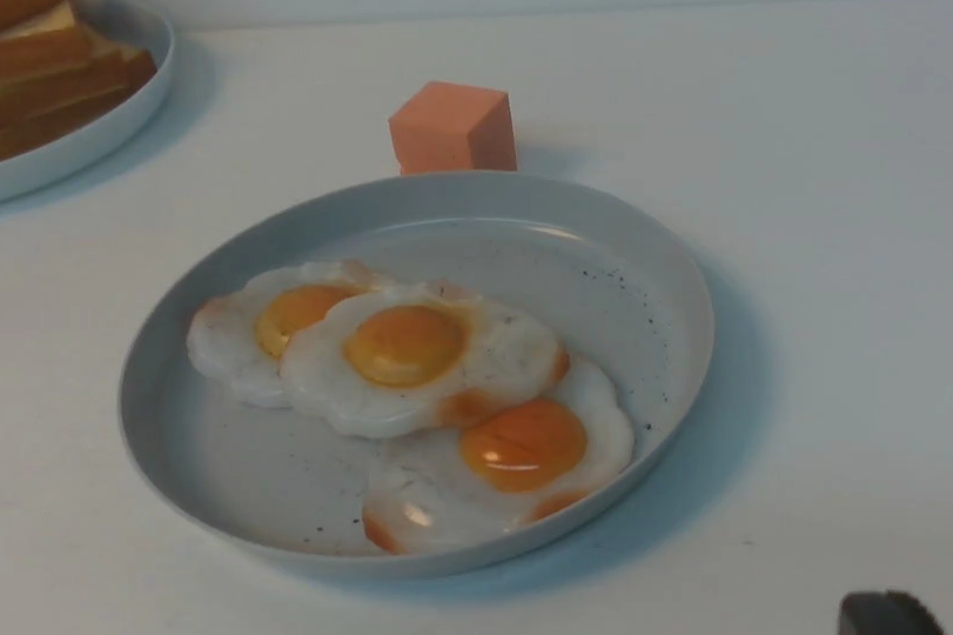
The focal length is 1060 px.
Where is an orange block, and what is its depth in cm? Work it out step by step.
Pixel: (452, 122)
Edge pixels: (390, 128), (511, 124)
Span in pixels = √((511 - 390)² + (128 - 124)²) = 121 px
Actual span ≈ 4.7 cm
Distance = focal length · actual span / span in pixels = 1060 · 4.7 / 121 = 41.2 cm
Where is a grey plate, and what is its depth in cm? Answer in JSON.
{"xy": [536, 240], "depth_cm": 39.3}
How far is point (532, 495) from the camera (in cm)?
29.6
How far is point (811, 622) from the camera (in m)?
0.27
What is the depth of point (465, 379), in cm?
31.8
